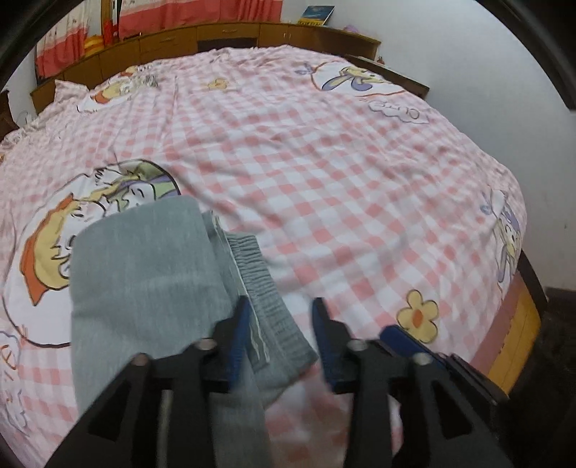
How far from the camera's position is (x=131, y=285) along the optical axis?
123 mm

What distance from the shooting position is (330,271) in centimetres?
18.4

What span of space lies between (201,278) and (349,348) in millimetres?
98

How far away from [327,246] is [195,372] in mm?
160

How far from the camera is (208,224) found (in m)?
0.174

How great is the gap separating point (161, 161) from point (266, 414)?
28.2 centimetres

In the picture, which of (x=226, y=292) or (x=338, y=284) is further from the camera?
(x=338, y=284)

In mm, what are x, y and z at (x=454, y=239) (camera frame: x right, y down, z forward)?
(228, -10, 220)

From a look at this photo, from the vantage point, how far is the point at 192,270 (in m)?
0.136

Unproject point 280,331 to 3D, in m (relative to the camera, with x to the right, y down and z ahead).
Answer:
(0.001, 0.056, 0.139)

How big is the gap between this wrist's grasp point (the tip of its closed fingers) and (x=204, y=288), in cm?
4.7

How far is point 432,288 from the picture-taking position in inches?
6.89

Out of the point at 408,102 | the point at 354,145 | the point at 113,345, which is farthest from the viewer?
the point at 408,102

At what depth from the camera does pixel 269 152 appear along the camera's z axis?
0.912 feet

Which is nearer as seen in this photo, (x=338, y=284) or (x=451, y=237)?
(x=338, y=284)

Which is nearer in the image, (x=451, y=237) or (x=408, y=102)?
(x=451, y=237)

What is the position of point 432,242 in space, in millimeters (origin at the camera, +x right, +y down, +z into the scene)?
(192, -6, 226)

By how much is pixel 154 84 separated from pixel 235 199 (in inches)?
19.86

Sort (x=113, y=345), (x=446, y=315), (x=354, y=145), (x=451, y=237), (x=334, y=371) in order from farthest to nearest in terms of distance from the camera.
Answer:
(x=354, y=145) > (x=451, y=237) > (x=446, y=315) > (x=113, y=345) > (x=334, y=371)

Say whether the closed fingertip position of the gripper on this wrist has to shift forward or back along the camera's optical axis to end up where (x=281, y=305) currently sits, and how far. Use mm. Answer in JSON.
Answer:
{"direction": "forward", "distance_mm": 23}

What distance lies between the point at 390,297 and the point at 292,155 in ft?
0.709

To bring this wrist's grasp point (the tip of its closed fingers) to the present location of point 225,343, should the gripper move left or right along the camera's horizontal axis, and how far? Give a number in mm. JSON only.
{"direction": "left", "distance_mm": 21}

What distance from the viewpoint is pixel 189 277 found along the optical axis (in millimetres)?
133

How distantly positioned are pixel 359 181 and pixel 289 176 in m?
0.090

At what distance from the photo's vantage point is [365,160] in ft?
0.931

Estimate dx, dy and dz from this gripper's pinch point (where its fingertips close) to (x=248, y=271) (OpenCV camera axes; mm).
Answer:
(-23, -16, 39)

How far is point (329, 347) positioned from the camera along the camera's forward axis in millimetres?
80
